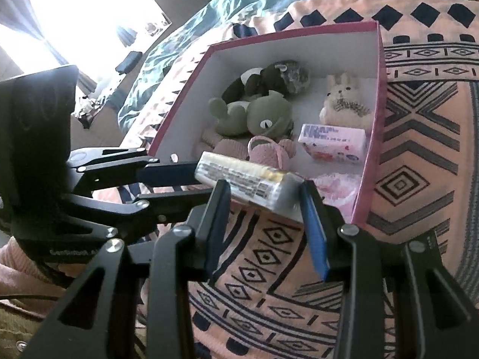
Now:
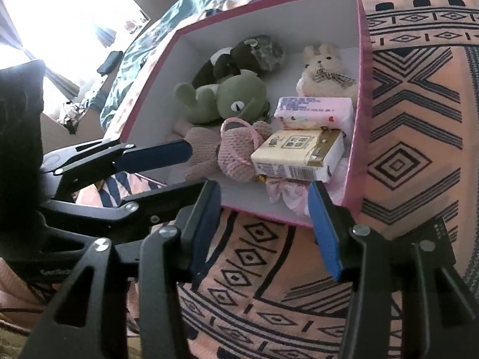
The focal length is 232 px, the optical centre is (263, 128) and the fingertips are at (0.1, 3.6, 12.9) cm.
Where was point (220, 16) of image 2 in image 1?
[253, 39]
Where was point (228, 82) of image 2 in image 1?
[258, 101]
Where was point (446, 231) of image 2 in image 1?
[437, 244]
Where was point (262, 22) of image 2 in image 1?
[291, 48]
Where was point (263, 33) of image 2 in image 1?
[291, 58]
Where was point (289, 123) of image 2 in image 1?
[311, 148]
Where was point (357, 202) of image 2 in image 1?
[364, 214]
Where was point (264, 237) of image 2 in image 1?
[281, 240]
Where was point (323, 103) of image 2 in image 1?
[341, 133]
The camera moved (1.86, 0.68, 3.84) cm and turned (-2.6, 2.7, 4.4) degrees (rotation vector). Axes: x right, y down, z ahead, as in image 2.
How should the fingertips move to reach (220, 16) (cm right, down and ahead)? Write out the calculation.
Same point in image 1: (253, 39)
Lens distortion: too large to triangulate
Depth by eye ≈ 29.8 cm
Right of the camera ≈ -6.1 cm
Down from the camera ≈ -16.0 cm
Offset = (right, down, depth) - fingertips = (-6.1, -16.0, 29.8) - (0.1, 3.6, 12.9) = (-6.2, -19.6, 16.9) cm
Between the fingers? no
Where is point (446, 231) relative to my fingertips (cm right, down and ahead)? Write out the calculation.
Same point in image 1: (437, 244)
Lens distortion: too large to triangulate
Depth by eye ≈ 13.6 cm
Right of the camera ≈ 15.5 cm
Down from the camera ≈ 8.7 cm
Offset = (right, down, depth) - fingertips = (15.5, 8.7, 13.6) - (0.1, 3.6, 12.9) = (15.4, 5.1, 0.7) cm
Between the fingers? no
